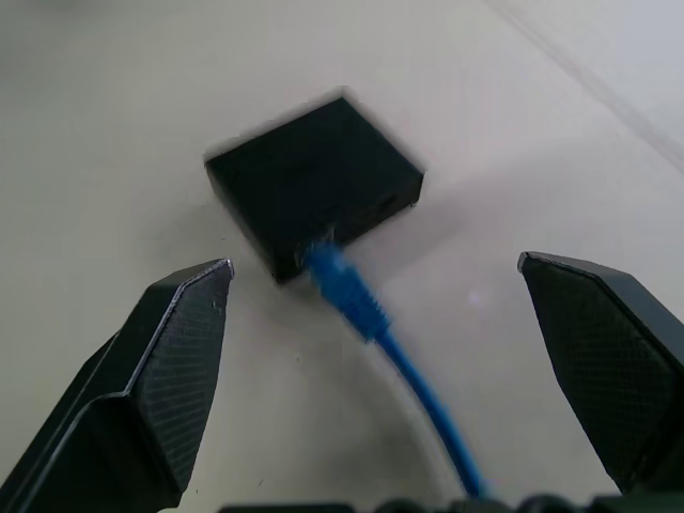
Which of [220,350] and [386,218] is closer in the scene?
[220,350]

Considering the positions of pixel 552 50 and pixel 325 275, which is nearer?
pixel 325 275

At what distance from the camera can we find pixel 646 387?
63 mm

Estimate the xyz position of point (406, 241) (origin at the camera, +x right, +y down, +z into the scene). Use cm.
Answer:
(2.5, -0.6, 14.8)

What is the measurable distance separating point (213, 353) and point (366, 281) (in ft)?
0.221

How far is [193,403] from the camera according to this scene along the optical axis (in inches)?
2.95

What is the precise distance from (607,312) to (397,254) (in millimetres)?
79

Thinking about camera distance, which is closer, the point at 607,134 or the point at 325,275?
the point at 325,275

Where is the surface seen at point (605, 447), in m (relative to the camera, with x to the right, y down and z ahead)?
(0.047, 0.033, 0.072)

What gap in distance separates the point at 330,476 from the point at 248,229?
0.075 metres

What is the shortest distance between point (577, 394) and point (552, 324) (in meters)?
0.016

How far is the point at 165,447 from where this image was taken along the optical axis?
6.4 centimetres

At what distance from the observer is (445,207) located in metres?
0.154

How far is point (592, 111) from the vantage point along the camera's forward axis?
0.178 metres

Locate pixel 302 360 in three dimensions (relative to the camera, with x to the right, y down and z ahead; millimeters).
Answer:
(-10, 31, 128)

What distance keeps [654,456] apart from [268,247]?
9.8cm

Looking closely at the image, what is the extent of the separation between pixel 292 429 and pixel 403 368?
36 mm

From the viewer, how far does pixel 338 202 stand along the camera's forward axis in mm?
132

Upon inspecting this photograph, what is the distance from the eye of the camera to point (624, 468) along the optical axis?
0.068 metres

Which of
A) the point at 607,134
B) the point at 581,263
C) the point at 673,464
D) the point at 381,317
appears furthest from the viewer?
the point at 607,134

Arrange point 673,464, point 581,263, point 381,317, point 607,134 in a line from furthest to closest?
point 607,134
point 381,317
point 581,263
point 673,464

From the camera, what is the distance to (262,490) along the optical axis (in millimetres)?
110

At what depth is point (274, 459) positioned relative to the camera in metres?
0.114
